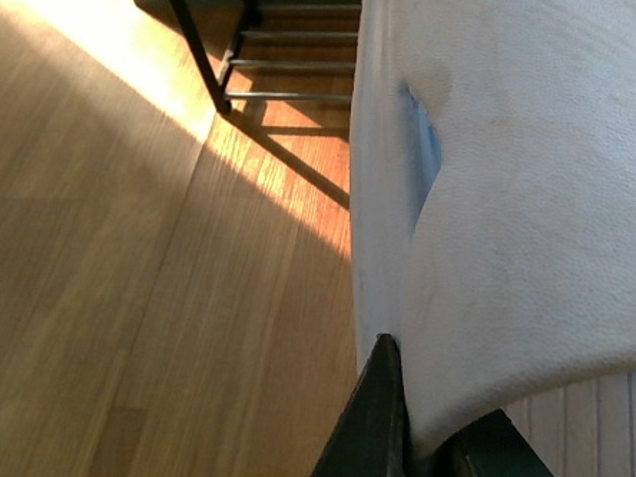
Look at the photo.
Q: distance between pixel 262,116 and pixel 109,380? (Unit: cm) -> 37.7 cm.
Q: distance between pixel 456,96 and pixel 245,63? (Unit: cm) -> 74.5 cm.
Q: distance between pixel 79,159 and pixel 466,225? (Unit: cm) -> 78.2 cm.
